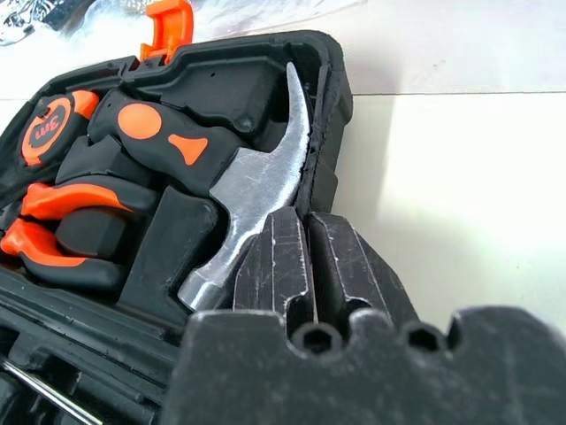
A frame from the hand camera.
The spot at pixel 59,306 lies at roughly 4.8 in from the camera.
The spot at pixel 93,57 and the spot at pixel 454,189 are 12.9 in apart.
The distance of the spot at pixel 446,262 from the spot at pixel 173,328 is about 3.6 in.
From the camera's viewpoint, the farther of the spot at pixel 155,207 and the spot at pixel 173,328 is the spot at pixel 155,207.
